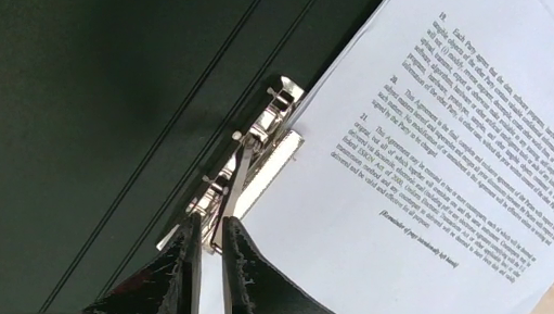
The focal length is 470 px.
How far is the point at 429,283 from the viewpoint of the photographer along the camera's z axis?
283 millimetres

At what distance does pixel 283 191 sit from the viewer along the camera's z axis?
9.04 inches

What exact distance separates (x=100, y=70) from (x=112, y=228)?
0.239 feet

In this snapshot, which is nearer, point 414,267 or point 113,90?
point 113,90

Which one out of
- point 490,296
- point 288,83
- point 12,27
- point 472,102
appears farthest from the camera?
point 490,296

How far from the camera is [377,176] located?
0.801ft

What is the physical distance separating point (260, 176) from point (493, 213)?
0.473 feet

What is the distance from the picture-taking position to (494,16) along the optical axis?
0.233 metres

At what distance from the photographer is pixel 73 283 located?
0.212 metres

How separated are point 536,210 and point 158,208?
218 mm

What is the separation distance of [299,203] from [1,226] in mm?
138

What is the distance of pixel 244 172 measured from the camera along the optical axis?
21.4 cm

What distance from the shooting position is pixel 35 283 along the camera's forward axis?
0.675 feet

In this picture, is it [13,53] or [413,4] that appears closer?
[13,53]

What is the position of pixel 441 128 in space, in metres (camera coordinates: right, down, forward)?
(0.082, -0.014, 0.247)

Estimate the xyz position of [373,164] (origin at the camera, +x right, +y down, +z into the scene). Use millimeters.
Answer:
(47, 4, 241)

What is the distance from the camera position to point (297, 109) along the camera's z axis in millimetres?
217

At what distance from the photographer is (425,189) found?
0.257 m

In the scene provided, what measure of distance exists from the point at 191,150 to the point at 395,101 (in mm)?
100

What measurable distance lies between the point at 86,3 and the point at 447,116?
0.583 feet

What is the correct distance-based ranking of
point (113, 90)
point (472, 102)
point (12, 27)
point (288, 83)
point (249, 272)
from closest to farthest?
1. point (249, 272)
2. point (12, 27)
3. point (113, 90)
4. point (288, 83)
5. point (472, 102)

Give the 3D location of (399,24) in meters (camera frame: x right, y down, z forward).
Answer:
(0.054, -0.060, 0.219)
